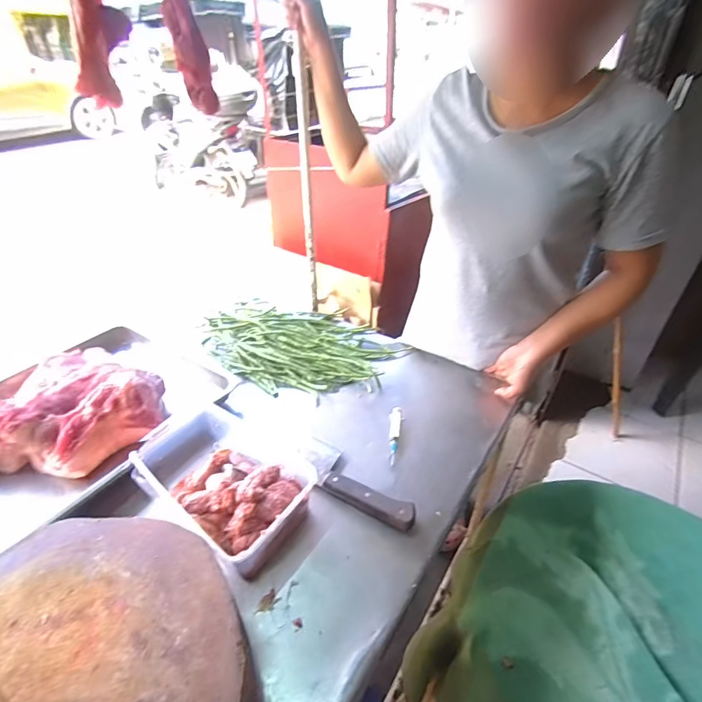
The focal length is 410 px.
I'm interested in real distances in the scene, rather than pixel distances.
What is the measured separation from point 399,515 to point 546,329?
0.426 meters

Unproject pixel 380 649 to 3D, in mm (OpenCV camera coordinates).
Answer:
(33, 331, 453)

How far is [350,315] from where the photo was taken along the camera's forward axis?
1686 mm

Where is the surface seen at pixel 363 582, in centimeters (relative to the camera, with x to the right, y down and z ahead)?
(1.5, 28.7, 50.6)

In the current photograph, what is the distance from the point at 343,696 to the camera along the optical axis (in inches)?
16.65

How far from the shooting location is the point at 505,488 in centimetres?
145.8

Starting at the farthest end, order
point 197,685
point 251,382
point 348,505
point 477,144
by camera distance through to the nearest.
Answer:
point 251,382, point 477,144, point 348,505, point 197,685

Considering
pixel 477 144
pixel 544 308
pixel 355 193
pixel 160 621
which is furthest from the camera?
pixel 355 193

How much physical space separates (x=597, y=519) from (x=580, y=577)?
0.136 meters

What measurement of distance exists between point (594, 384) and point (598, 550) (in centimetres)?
145.9

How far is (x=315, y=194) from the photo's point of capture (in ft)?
5.037

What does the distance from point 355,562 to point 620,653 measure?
1.288 ft

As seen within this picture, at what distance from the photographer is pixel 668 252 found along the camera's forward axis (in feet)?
4.992

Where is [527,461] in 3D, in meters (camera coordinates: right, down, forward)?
(0.650, 0.407, 1.507)

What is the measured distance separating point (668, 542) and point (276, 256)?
5.705ft

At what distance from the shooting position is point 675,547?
665 millimetres

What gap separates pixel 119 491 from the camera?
0.608m

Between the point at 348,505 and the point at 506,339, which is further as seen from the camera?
the point at 506,339

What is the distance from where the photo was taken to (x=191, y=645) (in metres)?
0.375

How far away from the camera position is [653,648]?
0.571 meters

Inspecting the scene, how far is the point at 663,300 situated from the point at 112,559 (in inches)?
77.97

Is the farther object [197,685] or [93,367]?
[93,367]
